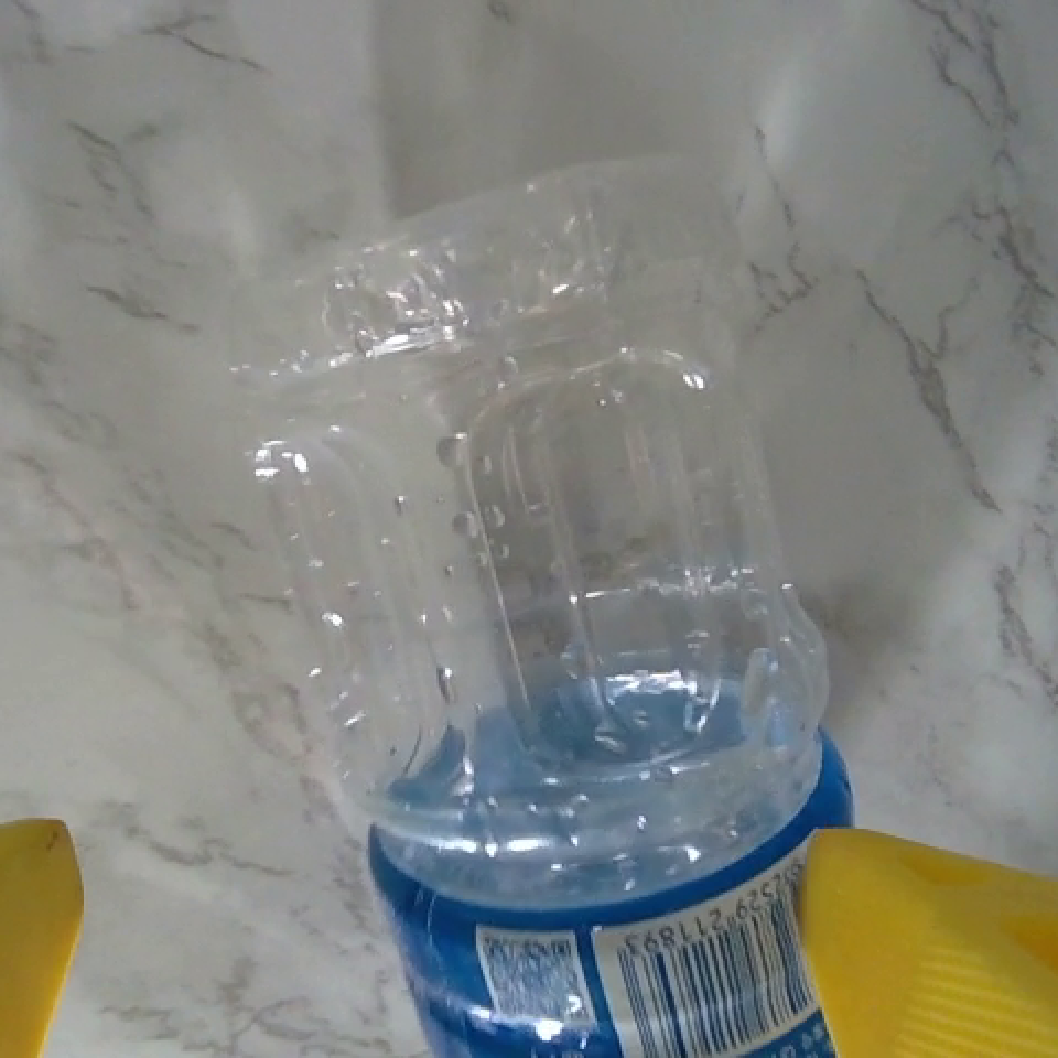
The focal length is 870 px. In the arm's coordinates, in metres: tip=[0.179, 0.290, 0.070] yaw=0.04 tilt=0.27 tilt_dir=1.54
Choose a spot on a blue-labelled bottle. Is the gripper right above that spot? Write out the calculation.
Blue-labelled bottle: at (571, 682)
Where the gripper would land: (437, 704)
Gap right in the image ≈ 0.022 m
Gap up in the image ≈ 0.005 m
Image right, in the arm's axes = (cos(yaw), sin(yaw)) = (cos(0.04), sin(0.04)) = (0.999, 0.040)
Image up, in the arm's axes = (-sin(yaw), cos(yaw)) = (-0.040, 0.999)
Move = gap right × image right + gap up × image up = 0.022 × (0.999, 0.040) + 0.005 × (-0.040, 0.999) = (0.022, 0.006) m
Target = tip + move = (0.179, 0.290) + (0.022, 0.006) = (0.201, 0.296) m
Distance to move = √(0.022² + 0.006²) = 0.023 m
Lined up (within 0.02 m)? 0.023 ≥ 0.02, so no
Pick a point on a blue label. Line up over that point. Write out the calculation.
Blue label: at (688, 970)
Where the gripper would land: (437, 704)
Gap right in the image ≈ 0.028 m
Gap up in the image ≈ -0.011 m
Image right, in the arm's axes = (cos(yaw), sin(yaw)) = (cos(0.04), sin(0.04)) = (0.999, 0.040)
Image up, in the arm's axes = (-sin(yaw), cos(yaw)) = (-0.040, 0.999)
Move = gap right × image right + gap up × image up = 0.028 × (0.999, 0.040) + (-0.011) × (-0.040, 0.999) = (0.028, -0.010) m
Target = tip + move = (0.179, 0.290) + (0.028, -0.010) = (0.207, 0.280) m
Distance to move = √(0.028² + (-0.010)²) = 0.030 m
Lined up before moving (within 0.02 m)? 0.030 ≥ 0.02, so no
